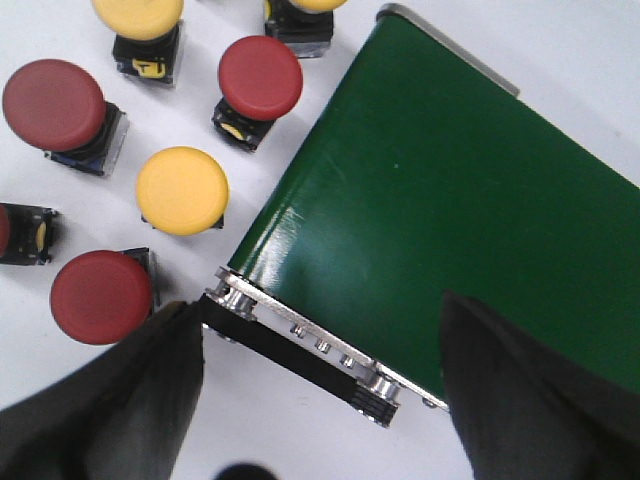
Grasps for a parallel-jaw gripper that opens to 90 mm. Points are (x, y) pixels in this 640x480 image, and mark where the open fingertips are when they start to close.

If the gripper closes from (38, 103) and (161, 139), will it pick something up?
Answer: No

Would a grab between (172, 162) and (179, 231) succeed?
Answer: No

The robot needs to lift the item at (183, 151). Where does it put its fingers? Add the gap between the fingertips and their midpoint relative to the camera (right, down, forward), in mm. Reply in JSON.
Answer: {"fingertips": [[127, 227], [242, 167]], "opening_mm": 61, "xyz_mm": [-66, -10, 240]}

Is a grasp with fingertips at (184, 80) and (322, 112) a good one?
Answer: Yes

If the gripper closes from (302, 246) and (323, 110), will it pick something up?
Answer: No

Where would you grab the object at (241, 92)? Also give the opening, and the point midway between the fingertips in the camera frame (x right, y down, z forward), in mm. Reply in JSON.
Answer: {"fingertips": [[196, 76], [312, 114]], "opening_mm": 61, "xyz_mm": [-33, -62, 250]}

